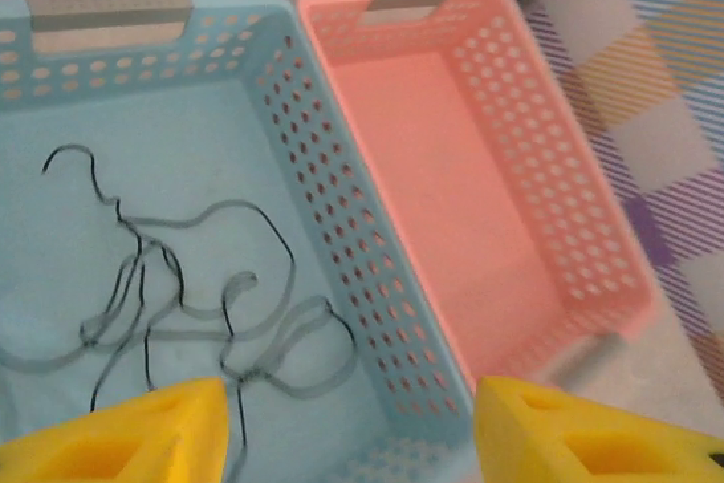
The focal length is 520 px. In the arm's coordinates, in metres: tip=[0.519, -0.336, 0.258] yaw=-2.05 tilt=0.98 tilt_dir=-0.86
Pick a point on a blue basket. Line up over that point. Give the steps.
Blue basket: pixel (196, 120)
Going straight down, the gripper lands at: (138, 431)
Error right in the picture ≈ 0.006 m
Error up in the picture ≈ 0.192 m
Picture right, in the arm's axes = (cos(yaw), sin(yaw)) = (cos(-2.05), sin(-2.05)) = (-0.461, -0.887)
Picture up, in the arm's axes = (-sin(yaw), cos(yaw)) = (0.887, -0.461)
Move = error right · picture right + error up · picture up = 0.006 · (-0.461, -0.887) + 0.192 · (0.887, -0.461) = (0.168, -0.094) m
New position = tip + move = (0.519, -0.336) + (0.168, -0.094) = (0.687, -0.430) m
Distance to move = √(0.168² + (-0.094)²) = 0.193 m
Lined up to begin with (within 0.02 m)? 0.193 ≥ 0.02, so no
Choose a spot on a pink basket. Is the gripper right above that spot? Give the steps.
Pink basket: pixel (529, 262)
Going straight down, the gripper lands at: (138, 431)
Error right in the picture ≈ 0.305 m
Error up in the picture ≈ 0.139 m
Picture right, in the arm's axes = (cos(yaw), sin(yaw)) = (cos(-2.05), sin(-2.05)) = (-0.461, -0.887)
Picture up, in the arm's axes = (-sin(yaw), cos(yaw)) = (0.887, -0.461)
Move = error right · picture right + error up · picture up = 0.305 · (-0.461, -0.887) + 0.139 · (0.887, -0.461) = (-0.017, -0.335) m
New position = tip + move = (0.519, -0.336) + (-0.017, -0.335) = (0.502, -0.671) m
Distance to move = √((-0.017)² + (-0.335)²) = 0.335 m
Lined up (within 0.02 m)? 0.335 ≥ 0.02, so no
